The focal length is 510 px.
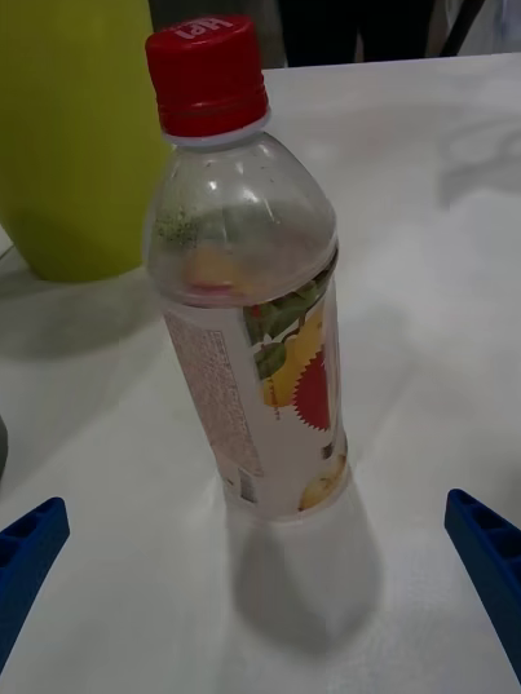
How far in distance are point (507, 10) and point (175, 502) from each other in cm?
236.0

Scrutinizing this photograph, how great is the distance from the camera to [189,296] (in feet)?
0.530

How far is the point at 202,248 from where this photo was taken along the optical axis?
6.03 inches

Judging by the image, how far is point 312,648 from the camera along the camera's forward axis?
0.207 meters

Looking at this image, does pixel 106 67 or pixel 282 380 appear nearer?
pixel 282 380

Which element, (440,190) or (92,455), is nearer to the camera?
(92,455)

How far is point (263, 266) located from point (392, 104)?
0.567m

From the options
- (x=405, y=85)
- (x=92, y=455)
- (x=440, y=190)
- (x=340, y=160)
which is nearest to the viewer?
(x=92, y=455)

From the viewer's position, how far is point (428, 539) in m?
0.234

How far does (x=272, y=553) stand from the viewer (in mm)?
240

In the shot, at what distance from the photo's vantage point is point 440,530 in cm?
23.6

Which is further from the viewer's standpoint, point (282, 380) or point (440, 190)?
point (440, 190)

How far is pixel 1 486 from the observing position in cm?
29.2

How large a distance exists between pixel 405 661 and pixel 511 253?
0.299 m

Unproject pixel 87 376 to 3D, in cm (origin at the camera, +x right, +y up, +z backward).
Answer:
(-12.0, -2.1, -35.1)

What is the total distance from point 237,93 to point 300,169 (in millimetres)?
35

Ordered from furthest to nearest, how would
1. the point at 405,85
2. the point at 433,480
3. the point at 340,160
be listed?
the point at 405,85 > the point at 340,160 > the point at 433,480

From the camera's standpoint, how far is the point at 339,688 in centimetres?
19.6

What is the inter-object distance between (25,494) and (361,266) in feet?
0.919

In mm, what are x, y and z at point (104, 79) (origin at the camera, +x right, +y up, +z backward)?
(-106, 181, -348)

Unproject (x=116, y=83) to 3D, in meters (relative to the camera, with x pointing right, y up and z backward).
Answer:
(-0.099, 0.182, -0.356)

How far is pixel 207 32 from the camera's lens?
13.0 centimetres

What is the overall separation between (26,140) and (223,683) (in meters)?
0.349
